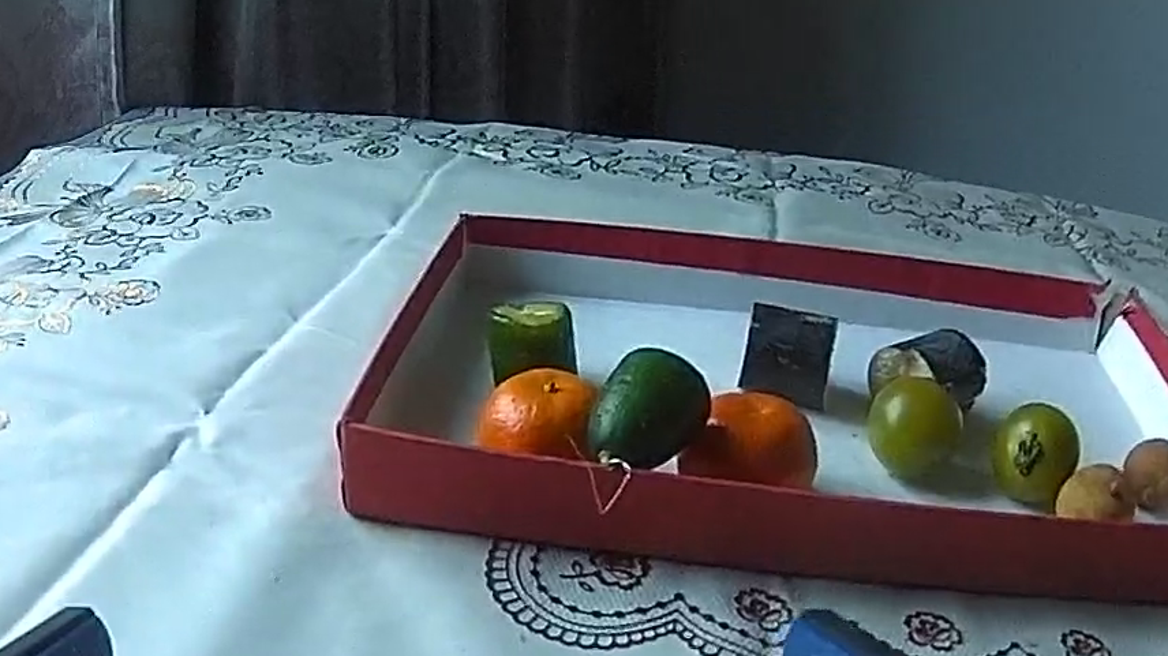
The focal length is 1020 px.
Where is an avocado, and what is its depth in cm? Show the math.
Location: (655, 400)
Endpoints: (602, 390), (694, 436)
Size in the image = sqrt((694 - 602)^2 + (436 - 390)^2) = 103 px
Physical size: about 3.1 cm
Distance = focal length * physical size / size in the image = 1020 * 3.1 / 103 = 30.7 cm
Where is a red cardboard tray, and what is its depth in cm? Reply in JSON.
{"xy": [1073, 345], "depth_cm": 41.3}
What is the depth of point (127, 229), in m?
0.541
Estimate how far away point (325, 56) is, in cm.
91.2
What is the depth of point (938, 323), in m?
0.426
